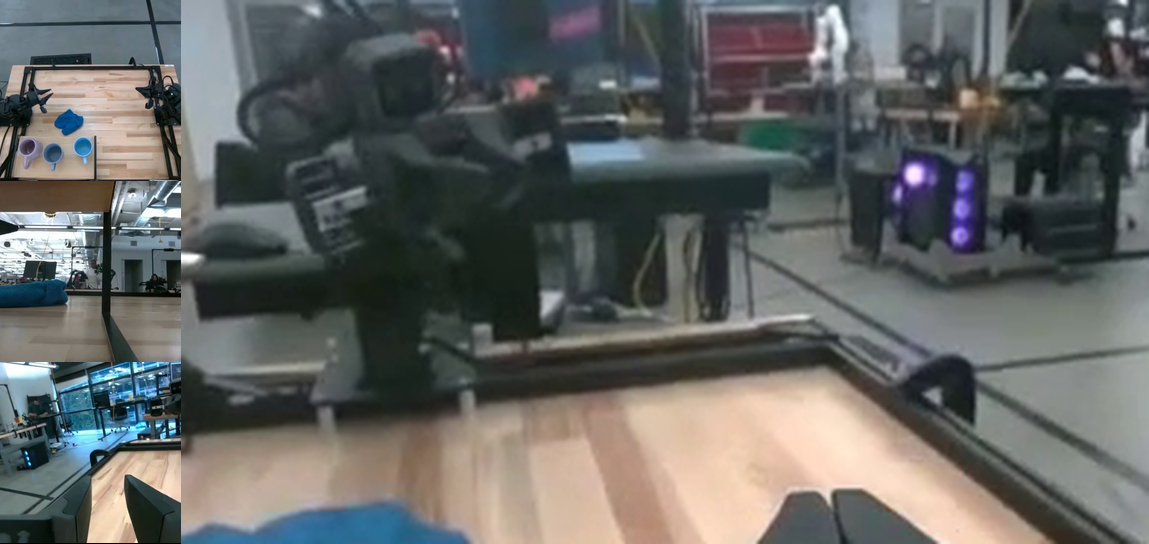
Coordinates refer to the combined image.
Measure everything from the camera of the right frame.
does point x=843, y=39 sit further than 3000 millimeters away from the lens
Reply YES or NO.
YES

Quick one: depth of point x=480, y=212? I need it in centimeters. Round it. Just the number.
62

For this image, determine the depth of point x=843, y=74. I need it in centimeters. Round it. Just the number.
545

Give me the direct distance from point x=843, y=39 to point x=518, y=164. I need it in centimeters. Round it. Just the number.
510

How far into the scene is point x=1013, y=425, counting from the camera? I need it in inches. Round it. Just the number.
117

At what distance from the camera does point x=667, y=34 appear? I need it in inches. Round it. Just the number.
66

